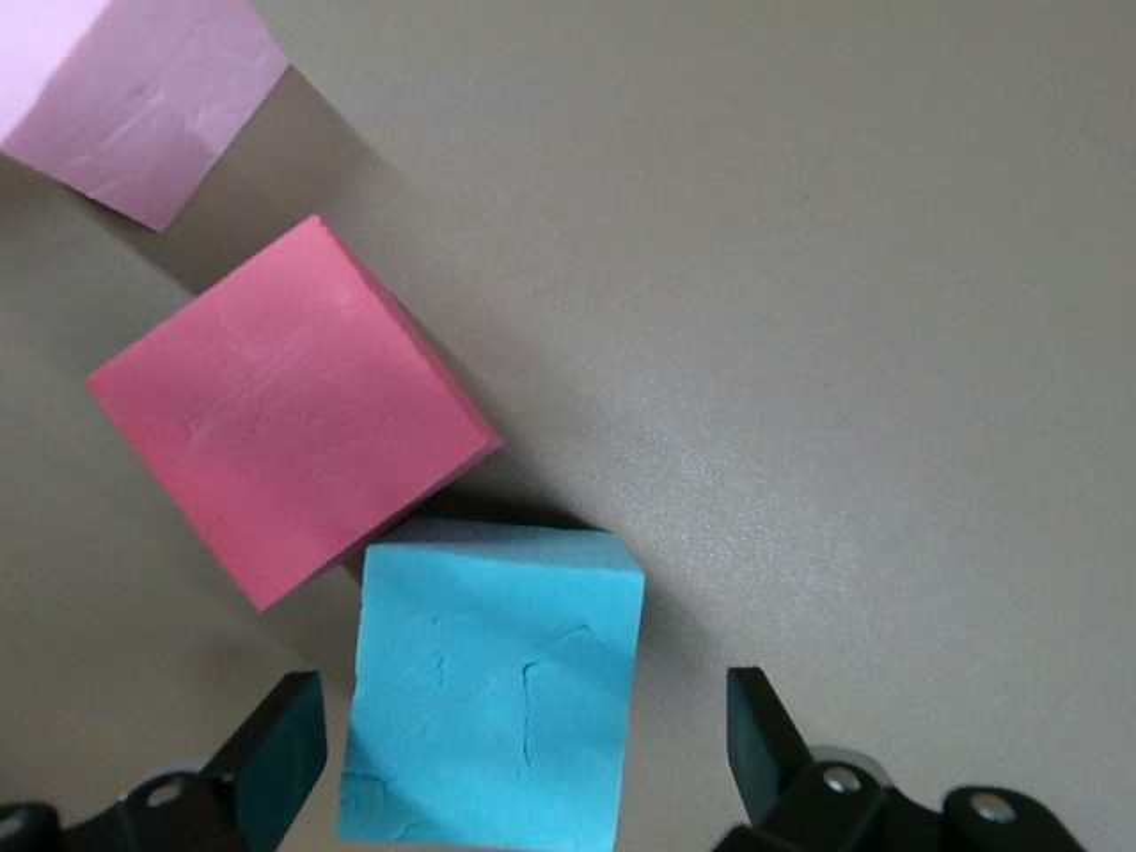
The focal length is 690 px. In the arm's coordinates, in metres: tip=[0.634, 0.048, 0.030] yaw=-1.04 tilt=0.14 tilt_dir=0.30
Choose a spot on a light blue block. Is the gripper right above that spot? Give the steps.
Light blue block: pixel (499, 631)
Where the gripper would land: (526, 678)
Error right in the picture ≈ -0.005 m
Error up in the picture ≈ 0.018 m
Picture right, in the arm's axes = (cos(yaw), sin(yaw)) = (cos(-1.04), sin(-1.04)) = (0.506, -0.862)
Picture up, in the arm's axes = (-sin(yaw), cos(yaw)) = (0.862, 0.506)
Move = error right × picture right + error up × picture up = -0.005 × (0.506, -0.862) + 0.018 × (0.862, 0.506) = (0.013, 0.013) m
Target = tip + move = (0.634, 0.048) + (0.013, 0.013) = (0.647, 0.061) m
Distance to move = √(0.013² + 0.013²) = 0.018 m
Lined up (within 0.02 m)? 0.018 < 0.02, so yes
